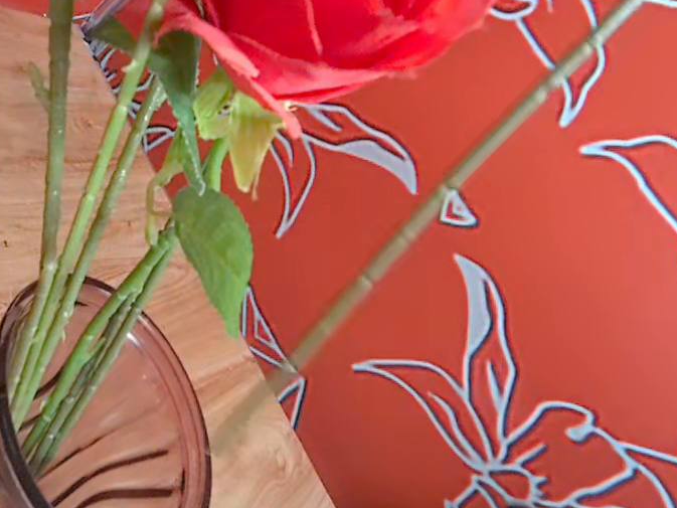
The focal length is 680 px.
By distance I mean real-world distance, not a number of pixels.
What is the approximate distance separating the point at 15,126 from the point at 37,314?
18.01 inches

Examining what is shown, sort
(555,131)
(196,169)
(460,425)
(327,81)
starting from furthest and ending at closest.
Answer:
1. (460,425)
2. (555,131)
3. (196,169)
4. (327,81)

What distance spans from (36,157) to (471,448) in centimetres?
53.2

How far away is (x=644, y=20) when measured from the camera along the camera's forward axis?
2.319ft

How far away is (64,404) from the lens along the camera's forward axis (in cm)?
25.0

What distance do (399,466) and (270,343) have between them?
18.6 centimetres

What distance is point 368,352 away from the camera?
825 millimetres

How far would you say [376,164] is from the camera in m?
0.795

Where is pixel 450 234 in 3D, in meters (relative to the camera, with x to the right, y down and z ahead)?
(0.109, -0.024, 0.781)

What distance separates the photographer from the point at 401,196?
0.791 metres

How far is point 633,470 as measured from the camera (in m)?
0.762

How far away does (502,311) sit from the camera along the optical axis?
2.547ft

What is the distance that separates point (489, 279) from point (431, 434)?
17.1 cm

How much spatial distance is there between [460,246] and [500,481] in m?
0.226

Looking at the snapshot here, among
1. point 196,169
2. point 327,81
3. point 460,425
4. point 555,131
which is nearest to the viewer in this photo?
point 327,81

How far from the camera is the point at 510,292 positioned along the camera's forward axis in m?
0.771

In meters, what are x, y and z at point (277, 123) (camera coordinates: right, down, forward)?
(-0.014, -0.028, 0.153)

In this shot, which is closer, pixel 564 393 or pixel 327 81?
pixel 327 81

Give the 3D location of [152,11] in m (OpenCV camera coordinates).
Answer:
(-0.036, -0.045, 0.125)

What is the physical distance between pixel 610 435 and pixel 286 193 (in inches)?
15.15

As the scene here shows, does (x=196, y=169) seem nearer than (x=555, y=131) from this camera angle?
Yes

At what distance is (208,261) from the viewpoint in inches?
7.61
